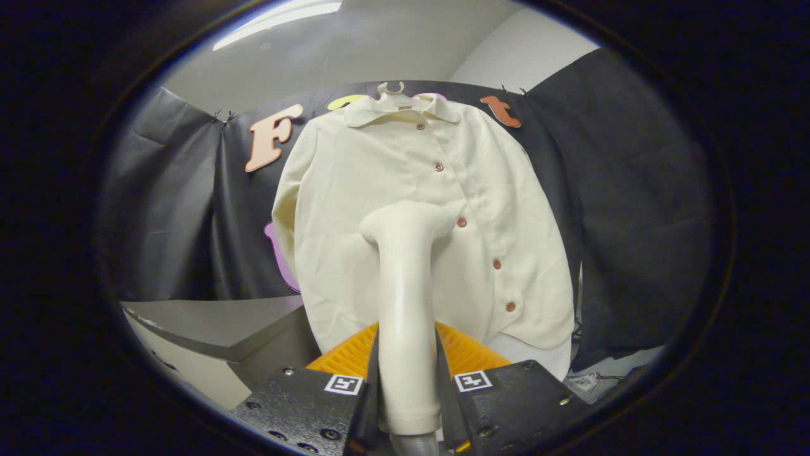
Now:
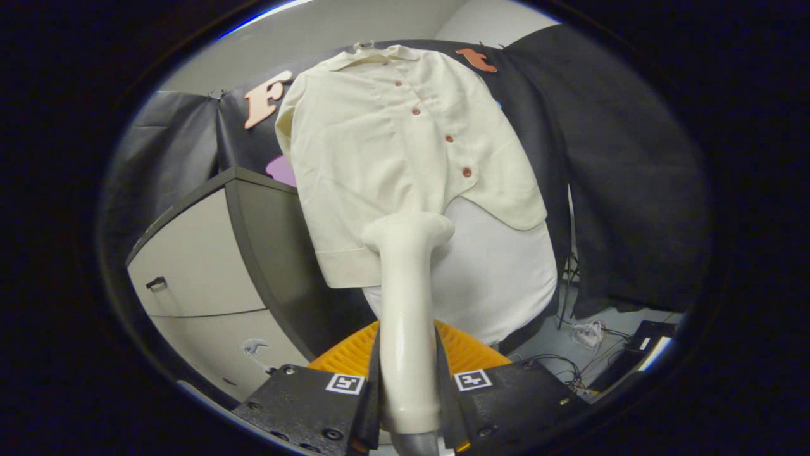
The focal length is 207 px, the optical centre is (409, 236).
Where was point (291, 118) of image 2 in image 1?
[294, 203]
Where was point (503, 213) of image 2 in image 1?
[539, 341]
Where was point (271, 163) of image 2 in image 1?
[270, 224]
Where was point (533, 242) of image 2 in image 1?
[558, 358]
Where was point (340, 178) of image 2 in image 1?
[365, 317]
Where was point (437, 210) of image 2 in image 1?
hidden
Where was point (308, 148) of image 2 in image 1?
[319, 264]
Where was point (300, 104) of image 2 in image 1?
[307, 182]
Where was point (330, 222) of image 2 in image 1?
hidden
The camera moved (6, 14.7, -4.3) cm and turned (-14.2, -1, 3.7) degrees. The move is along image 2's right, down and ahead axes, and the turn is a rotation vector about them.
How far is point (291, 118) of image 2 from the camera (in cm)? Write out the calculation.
Same point in image 1: (294, 203)
Lens distortion: too large to triangulate
Estimated depth ≈ 27.4 cm
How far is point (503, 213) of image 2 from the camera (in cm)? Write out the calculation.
Same point in image 1: (539, 341)
Lens distortion: too large to triangulate
Estimated depth ≈ 29.9 cm
